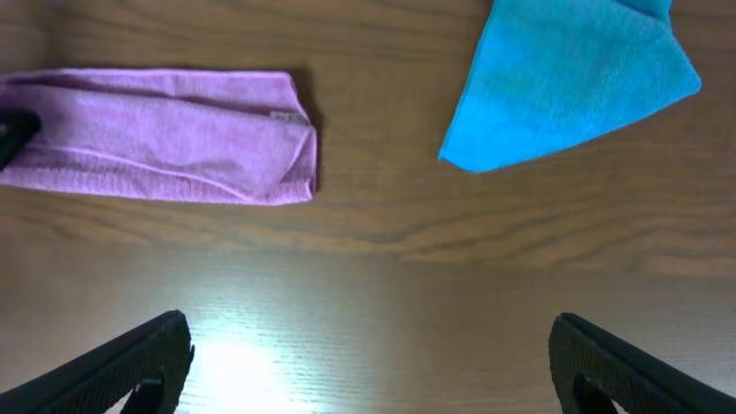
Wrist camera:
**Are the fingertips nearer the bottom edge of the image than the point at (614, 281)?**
Yes.

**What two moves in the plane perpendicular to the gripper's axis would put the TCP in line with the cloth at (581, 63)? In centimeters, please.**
The gripper should go 18.8 centimeters to the right and 4.9 centimeters up.

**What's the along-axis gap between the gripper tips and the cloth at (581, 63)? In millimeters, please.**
276 millimeters along the approach axis.

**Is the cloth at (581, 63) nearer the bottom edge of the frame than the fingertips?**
No.

